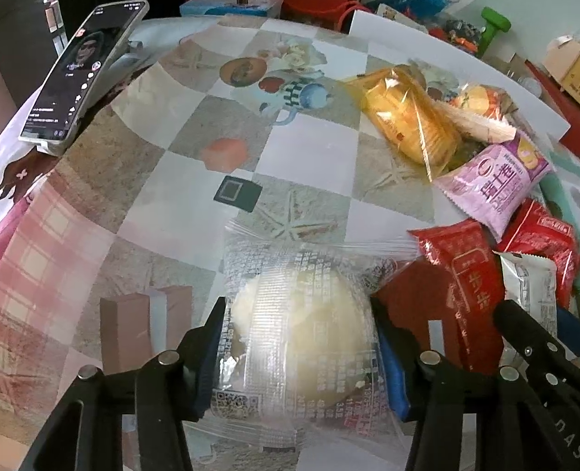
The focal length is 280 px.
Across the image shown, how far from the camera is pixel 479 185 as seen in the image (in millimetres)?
164

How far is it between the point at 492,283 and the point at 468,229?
3.9 cm

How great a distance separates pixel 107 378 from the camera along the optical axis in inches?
2.62

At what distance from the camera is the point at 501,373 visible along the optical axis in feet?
0.196

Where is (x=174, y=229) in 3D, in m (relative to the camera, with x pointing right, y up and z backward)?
(-0.064, 0.003, -0.149)

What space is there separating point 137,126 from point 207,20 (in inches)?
9.22

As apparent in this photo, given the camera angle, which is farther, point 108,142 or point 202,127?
point 202,127

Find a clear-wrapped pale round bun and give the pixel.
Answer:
(302, 330)

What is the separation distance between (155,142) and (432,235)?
188mm

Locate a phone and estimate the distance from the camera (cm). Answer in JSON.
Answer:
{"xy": [81, 71], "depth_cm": 16.3}

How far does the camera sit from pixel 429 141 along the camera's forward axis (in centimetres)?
16.8

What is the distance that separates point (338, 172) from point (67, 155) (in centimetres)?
16.7

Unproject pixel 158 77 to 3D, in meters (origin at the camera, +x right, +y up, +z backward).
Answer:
(-0.102, 0.121, -0.178)

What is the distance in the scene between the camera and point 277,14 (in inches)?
14.44

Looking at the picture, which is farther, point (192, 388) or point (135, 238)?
point (135, 238)

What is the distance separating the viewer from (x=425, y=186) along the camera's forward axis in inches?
7.43

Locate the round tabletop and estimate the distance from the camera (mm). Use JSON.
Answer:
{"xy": [321, 173], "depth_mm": 179}

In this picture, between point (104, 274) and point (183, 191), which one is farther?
point (183, 191)

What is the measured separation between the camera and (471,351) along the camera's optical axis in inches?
4.88

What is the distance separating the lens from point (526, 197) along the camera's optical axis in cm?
16.0
